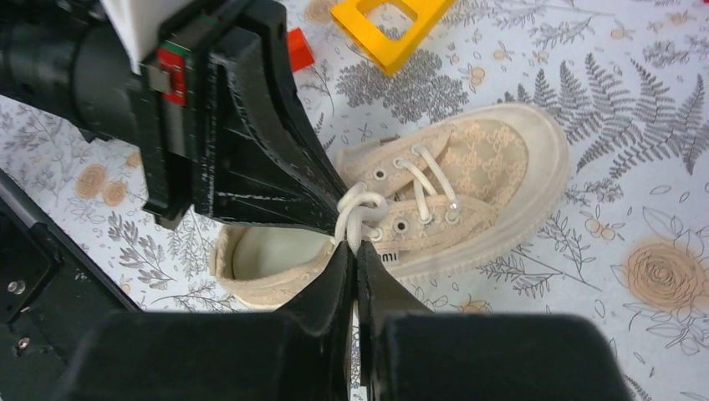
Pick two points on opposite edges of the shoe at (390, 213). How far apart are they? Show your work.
Actual size ≈ 22.5 cm
Edge pixels: (210, 269), (569, 159)
Size in pixels = √((569 - 210)² + (269 - 159)²) = 375 px
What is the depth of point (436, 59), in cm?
31.8
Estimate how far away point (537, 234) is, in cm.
25.2
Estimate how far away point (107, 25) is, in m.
0.142
